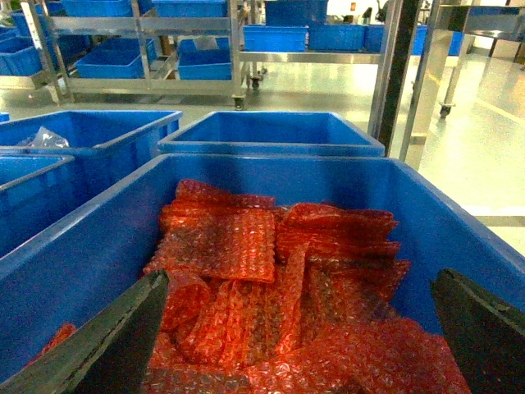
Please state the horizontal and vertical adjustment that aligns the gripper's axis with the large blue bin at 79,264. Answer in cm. 16.6 cm to the left / 10.8 cm down.
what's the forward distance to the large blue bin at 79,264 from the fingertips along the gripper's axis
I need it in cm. 13.0 cm.
